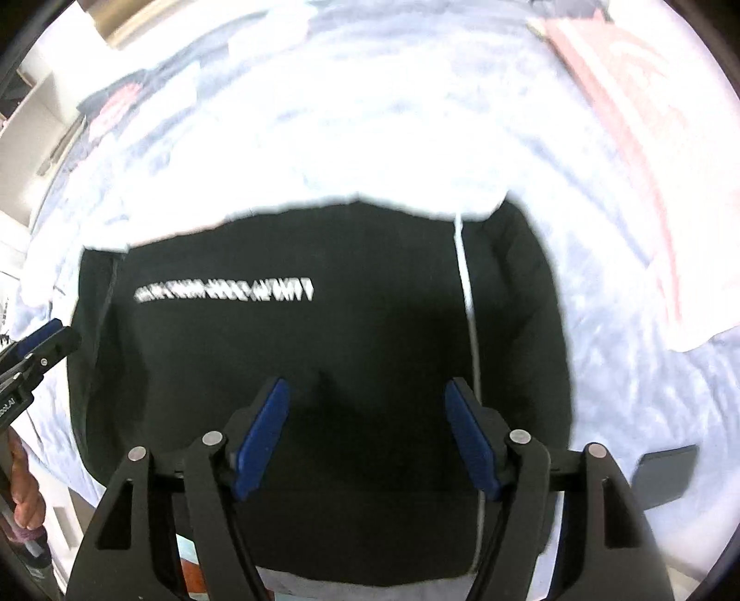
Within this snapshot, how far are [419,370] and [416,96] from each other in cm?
42.2

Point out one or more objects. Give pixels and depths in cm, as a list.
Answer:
- garment (323,333): 20.5 cm
- blanket (323,129): 35.5 cm

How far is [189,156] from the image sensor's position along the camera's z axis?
1.205ft

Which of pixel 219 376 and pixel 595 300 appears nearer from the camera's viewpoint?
pixel 219 376

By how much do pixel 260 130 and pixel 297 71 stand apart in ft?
0.64

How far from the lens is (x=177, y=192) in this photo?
348 millimetres

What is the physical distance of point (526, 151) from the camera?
323 mm

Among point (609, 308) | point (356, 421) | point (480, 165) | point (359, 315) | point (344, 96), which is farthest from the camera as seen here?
point (344, 96)

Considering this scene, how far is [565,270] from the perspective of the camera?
27.4 centimetres

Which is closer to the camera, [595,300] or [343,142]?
[595,300]

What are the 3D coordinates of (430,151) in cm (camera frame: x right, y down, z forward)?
(7.9, -20.5, 33.1)

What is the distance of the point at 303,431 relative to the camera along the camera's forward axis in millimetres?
176

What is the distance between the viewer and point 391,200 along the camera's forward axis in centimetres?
31.5

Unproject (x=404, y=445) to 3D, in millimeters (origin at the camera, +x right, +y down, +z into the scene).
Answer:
(23, 92, 173)

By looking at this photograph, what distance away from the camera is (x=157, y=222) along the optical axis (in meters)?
0.34

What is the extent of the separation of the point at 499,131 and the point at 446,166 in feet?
0.42

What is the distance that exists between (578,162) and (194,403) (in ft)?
1.85

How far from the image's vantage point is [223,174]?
0.35 meters
